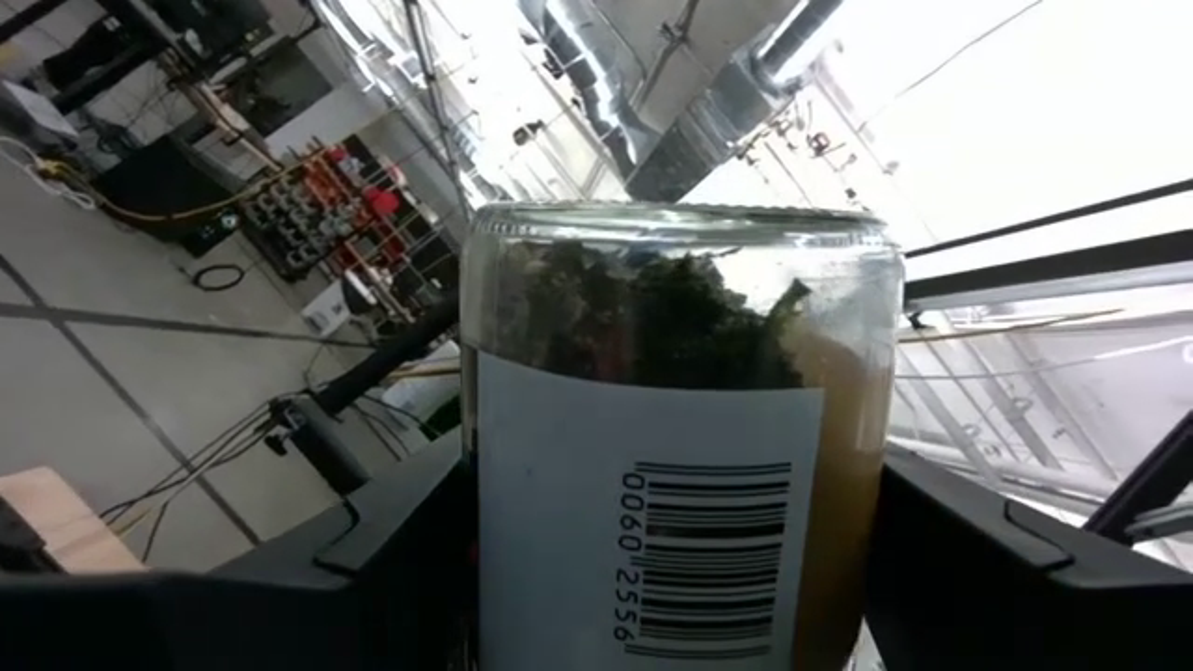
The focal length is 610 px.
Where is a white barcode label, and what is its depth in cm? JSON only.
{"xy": [647, 481], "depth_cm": 6.7}
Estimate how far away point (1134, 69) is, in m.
1.860
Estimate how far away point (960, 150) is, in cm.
240.7
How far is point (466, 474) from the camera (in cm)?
8.6
